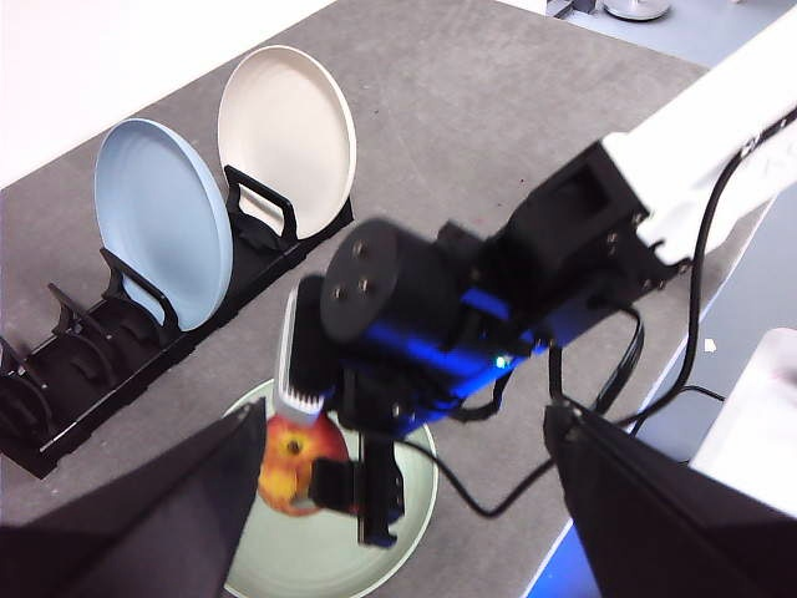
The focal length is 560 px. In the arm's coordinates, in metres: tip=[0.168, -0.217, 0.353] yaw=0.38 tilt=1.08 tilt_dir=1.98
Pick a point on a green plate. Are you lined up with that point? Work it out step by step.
Green plate: at (311, 556)
Going straight down, the gripper lands: below the image
Offset right in the image ~ -0.093 m
Offset up in the image ~ 0.076 m
Image right, in the arm's axes = (cos(yaw), sin(yaw)) = (cos(0.38), sin(0.38)) = (0.929, 0.371)
Image up, in the arm's axes = (-sin(yaw), cos(yaw)) = (-0.371, 0.929)
Move = offset right * image right + offset up * image up = -0.093 * (0.929, 0.371) + 0.076 * (-0.371, 0.929) = (-0.115, 0.036) m
New position = tip + move = (0.168, -0.217) + (-0.115, 0.036) = (0.053, -0.181) m
Distance to move = sqrt((-0.115)**2 + 0.036**2) = 0.121 m
Lined up (within 0.02 m)? 0.121 >= 0.02, so no
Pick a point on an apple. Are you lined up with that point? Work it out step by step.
Apple: at (289, 464)
Going straight down, the gripper lands: below the image
Offset right in the image ~ -0.073 m
Offset up in the image ~ 0.069 m
Image right, in the arm's axes = (cos(yaw), sin(yaw)) = (cos(0.38), sin(0.38)) = (0.929, 0.371)
Image up, in the arm's axes = (-sin(yaw), cos(yaw)) = (-0.371, 0.929)
Move = offset right * image right + offset up * image up = -0.073 * (0.929, 0.371) + 0.069 * (-0.371, 0.929) = (-0.093, 0.037) m
New position = tip + move = (0.168, -0.217) + (-0.093, 0.037) = (0.075, -0.180) m
Distance to move = sqrt((-0.093)**2 + 0.037**2) = 0.100 m
Lined up (within 0.02 m)? 0.100 >= 0.02, so no
